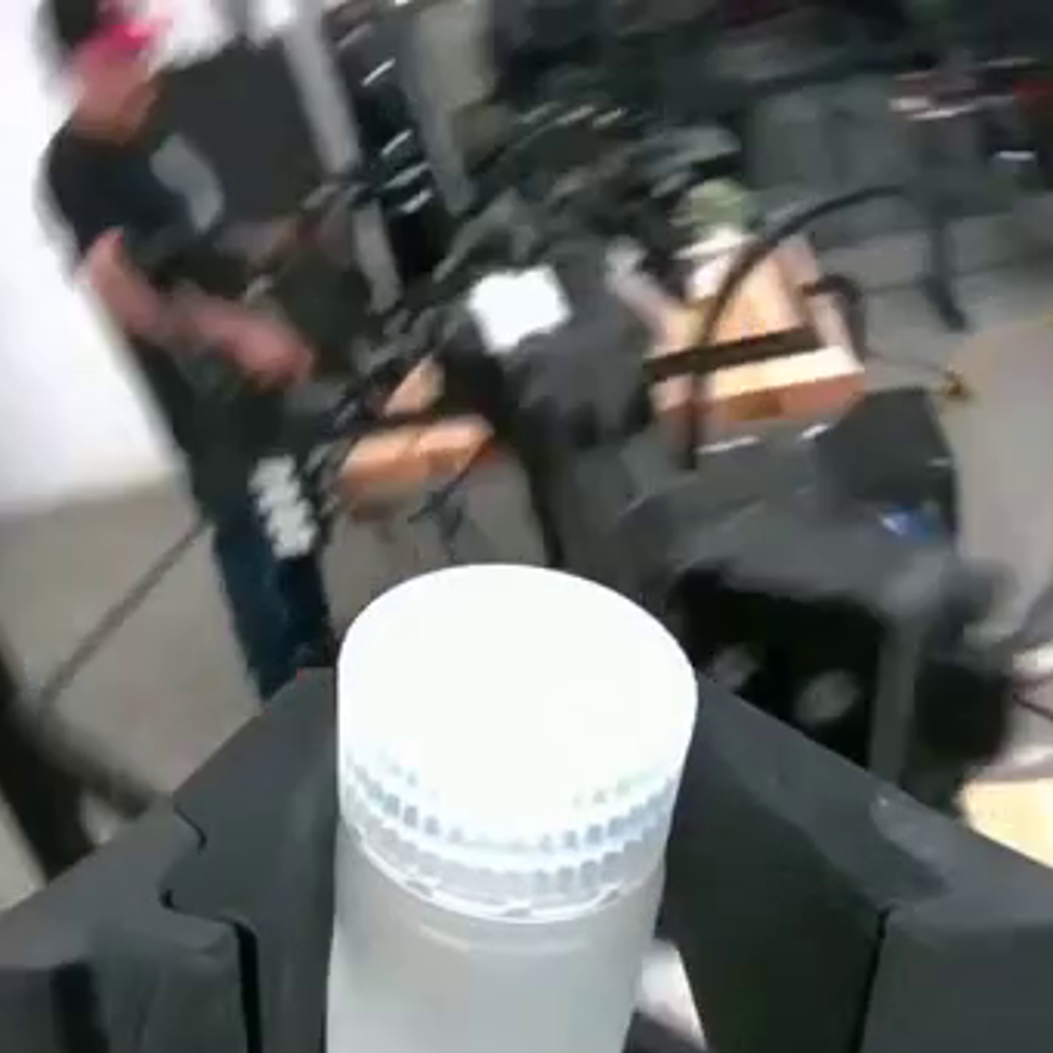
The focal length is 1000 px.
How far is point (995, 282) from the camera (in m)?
4.007
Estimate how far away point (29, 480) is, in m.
4.621
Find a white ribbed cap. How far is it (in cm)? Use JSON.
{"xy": [514, 677], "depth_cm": 9.1}
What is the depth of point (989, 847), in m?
0.066
